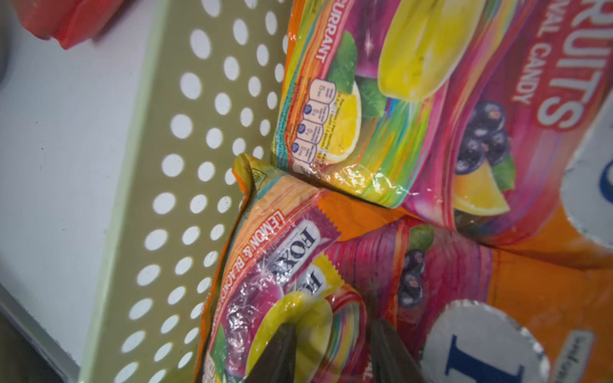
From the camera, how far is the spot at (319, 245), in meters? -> about 0.099 m
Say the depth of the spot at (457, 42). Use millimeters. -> about 87 mm
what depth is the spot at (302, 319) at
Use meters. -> about 0.091 m
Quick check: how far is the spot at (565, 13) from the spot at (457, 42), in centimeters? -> about 3.2 cm
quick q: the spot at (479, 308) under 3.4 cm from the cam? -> no
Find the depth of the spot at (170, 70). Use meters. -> about 0.092 m
